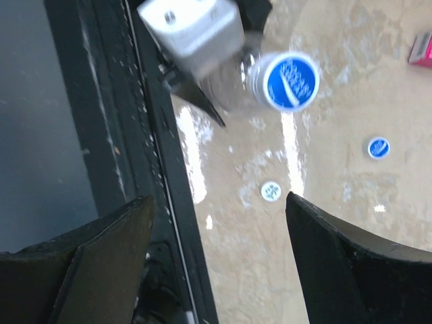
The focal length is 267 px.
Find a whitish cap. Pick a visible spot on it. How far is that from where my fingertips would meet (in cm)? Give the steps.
Where the fingertips would meet: at (219, 198), depth ≈ 14.9 cm
Whitish cap: at (270, 190), depth ≈ 38.3 cm
Forward = object depth − fingertip depth = 38.3 − 14.9 = 23.4 cm
Right of the fingertips ≈ 7.2 cm
Down from the fingertips ≈ 1.7 cm
Straight-line distance = √(forward² + right² + down²) = √(23.4² + 7.2² + 1.7²) = 24.5 cm
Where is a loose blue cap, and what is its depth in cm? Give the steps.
Location: (377, 147)
Edge pixels: (378, 137), (378, 159)
Size in the image = 159 − 137 = 22 px
Physical size ≈ 3.0 cm
Distance = focal length × physical size / size in the image = 267 × 3.0 / 22 = 36.4 cm
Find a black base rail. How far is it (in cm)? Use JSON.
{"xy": [101, 135], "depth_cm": 38.9}
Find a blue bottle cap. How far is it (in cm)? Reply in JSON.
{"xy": [291, 81], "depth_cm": 13.3}
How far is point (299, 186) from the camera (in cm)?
38.7
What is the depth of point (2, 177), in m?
0.413
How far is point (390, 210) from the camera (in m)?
0.383
